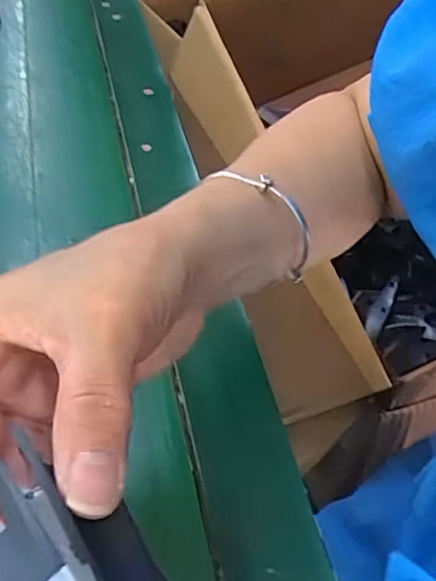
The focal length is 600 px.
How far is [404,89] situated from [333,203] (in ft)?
0.221

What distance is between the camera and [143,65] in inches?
22.25

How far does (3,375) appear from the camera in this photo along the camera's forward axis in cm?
18.9

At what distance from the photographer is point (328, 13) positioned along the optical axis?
623 millimetres

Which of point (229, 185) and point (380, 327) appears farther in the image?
point (380, 327)

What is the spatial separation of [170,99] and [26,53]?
0.475 feet

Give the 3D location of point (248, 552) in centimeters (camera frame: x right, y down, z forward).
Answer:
(1.4, 12.3, 27.4)

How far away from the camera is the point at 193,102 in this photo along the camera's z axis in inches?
21.29

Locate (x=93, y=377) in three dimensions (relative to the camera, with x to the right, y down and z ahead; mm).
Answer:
(-33, 23, 156)

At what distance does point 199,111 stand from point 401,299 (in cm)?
25.2

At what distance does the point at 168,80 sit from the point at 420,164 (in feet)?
1.172

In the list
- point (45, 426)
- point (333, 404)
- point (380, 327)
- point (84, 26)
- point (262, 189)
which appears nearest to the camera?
point (45, 426)

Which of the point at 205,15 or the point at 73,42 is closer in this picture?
the point at 205,15

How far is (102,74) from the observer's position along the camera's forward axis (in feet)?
1.848

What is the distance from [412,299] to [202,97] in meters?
0.264

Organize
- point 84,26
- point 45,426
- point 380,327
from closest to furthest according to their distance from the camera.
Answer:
point 45,426, point 380,327, point 84,26

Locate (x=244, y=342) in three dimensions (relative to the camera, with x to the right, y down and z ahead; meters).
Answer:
(0.014, 0.030, 0.336)

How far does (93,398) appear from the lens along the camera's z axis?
0.500ft

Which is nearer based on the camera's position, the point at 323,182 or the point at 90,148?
the point at 323,182

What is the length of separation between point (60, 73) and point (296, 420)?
38.4cm

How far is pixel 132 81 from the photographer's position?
21.71 inches

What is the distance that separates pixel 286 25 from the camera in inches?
24.17

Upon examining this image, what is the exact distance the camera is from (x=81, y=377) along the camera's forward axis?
0.156 m
